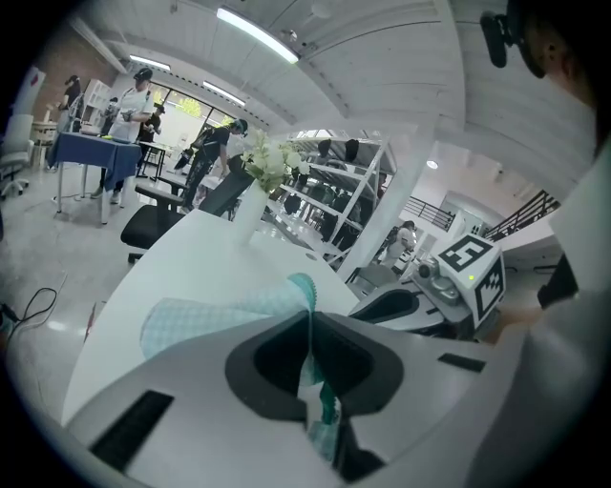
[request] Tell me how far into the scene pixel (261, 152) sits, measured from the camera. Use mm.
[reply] 281 mm
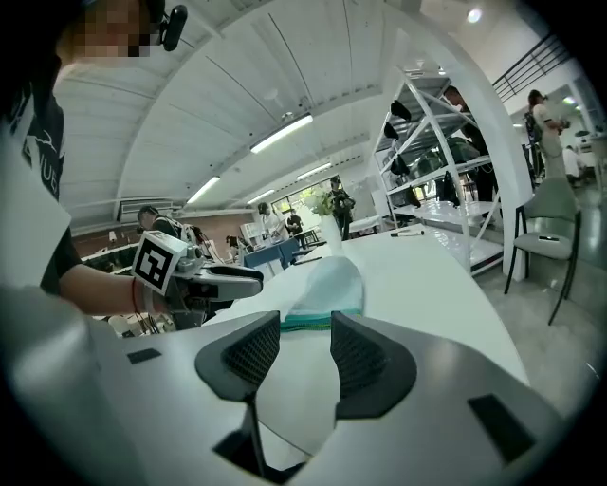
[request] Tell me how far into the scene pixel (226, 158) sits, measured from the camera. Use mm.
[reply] 2612 mm
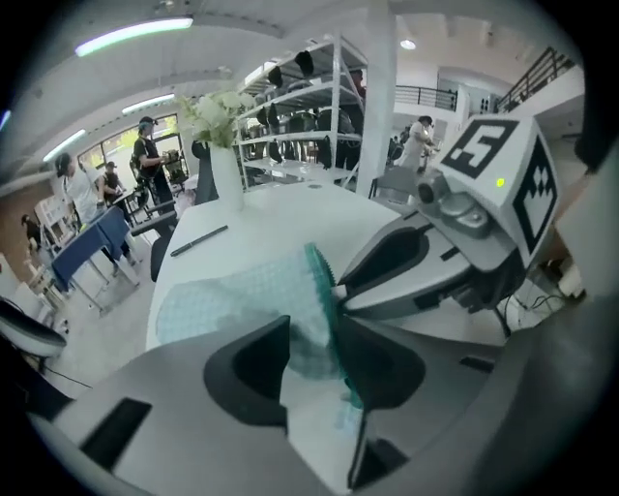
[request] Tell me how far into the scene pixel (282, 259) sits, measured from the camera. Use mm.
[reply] 241 mm
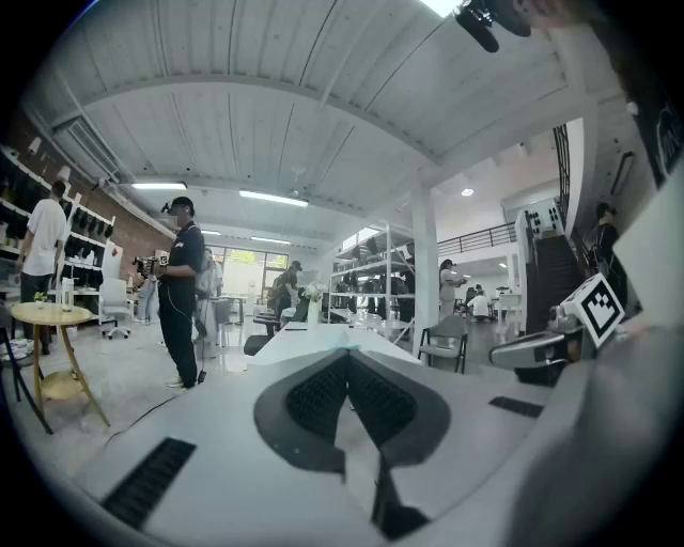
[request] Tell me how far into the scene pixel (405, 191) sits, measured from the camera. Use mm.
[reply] 2455 mm
